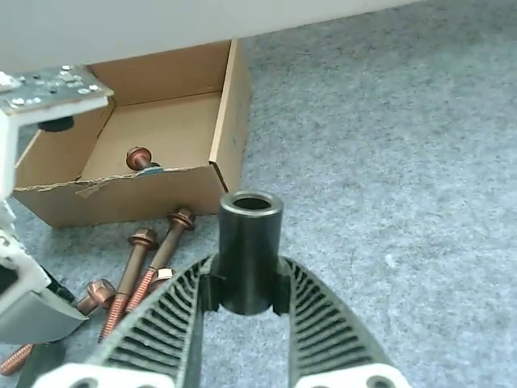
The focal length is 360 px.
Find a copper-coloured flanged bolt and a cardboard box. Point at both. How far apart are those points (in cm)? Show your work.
Copper-coloured flanged bolt: at (182, 220), depth: about 24.6 cm
Cardboard box: at (180, 103), depth: about 35.8 cm
Gap in the image plane: about 11.0 cm
Depth gap = 35.8 - 24.6 = 11.2 cm
Total distance = sqrt(gap in the image plane^2 + depth gap^2) = sqrt(11.0^2 + 11.2^2) = 15.7 cm
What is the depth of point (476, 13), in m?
0.350
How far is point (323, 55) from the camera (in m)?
0.365
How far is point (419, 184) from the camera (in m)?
0.240
